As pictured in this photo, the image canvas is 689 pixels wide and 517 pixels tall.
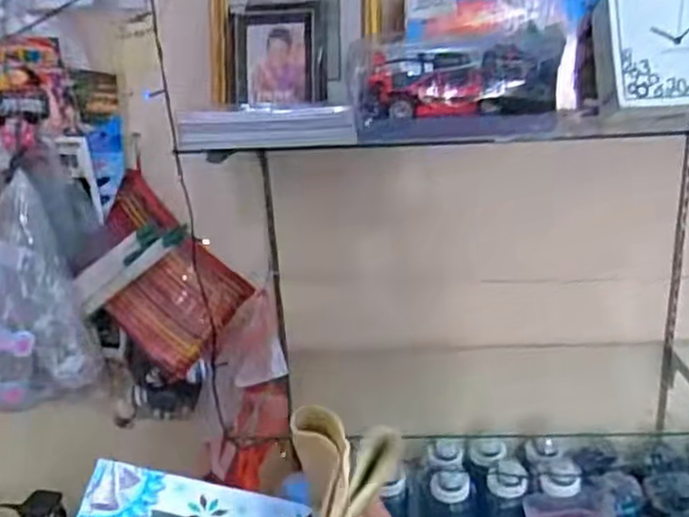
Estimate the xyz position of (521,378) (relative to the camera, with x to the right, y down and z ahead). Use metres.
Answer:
(0.337, 0.229, 1.341)

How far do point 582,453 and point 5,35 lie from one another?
1121 millimetres

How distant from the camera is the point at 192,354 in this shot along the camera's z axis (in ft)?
3.663

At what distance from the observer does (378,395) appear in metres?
1.404

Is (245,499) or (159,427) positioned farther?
(159,427)

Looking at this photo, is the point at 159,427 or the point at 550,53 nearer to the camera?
the point at 550,53

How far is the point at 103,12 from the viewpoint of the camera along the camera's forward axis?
1.033 m

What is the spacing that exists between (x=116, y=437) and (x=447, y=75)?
88.0 cm

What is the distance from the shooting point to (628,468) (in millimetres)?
1155

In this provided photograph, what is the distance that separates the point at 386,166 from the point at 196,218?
1.270 ft

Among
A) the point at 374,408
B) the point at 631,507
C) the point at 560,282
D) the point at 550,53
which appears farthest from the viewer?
the point at 374,408

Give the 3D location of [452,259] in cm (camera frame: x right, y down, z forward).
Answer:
(20.6, 0.3, 134.4)

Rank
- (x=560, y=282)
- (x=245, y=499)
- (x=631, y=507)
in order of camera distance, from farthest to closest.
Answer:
(x=560, y=282)
(x=631, y=507)
(x=245, y=499)

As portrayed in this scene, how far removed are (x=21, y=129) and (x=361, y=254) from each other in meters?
0.636

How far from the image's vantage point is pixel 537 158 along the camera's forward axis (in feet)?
4.054

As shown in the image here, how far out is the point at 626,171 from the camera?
114.8cm

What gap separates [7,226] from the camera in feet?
3.439

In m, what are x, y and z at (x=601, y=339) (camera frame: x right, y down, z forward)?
(0.463, 0.145, 1.267)

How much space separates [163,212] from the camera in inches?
44.46

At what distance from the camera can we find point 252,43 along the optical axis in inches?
38.84

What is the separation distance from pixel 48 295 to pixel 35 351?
8.6 cm

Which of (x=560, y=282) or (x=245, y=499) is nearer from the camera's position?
(x=245, y=499)

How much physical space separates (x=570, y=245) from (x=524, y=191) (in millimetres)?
127
